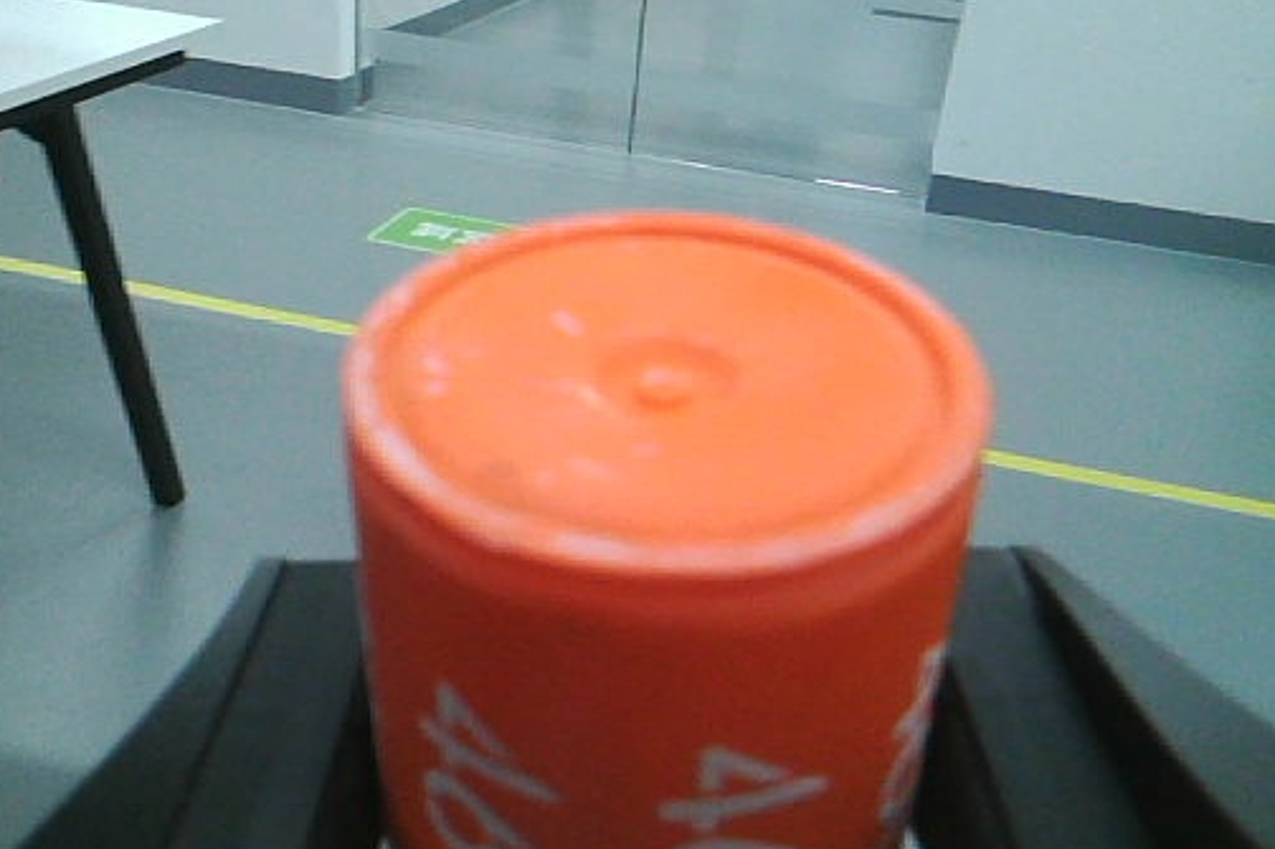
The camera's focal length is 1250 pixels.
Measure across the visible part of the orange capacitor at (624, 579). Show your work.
Real size: about 3.9 cm
Endpoints: (363, 579), (959, 579)
Apparent size = 959 - 363 = 596 px
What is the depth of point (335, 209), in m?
3.07
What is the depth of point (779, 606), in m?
0.07
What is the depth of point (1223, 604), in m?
1.86
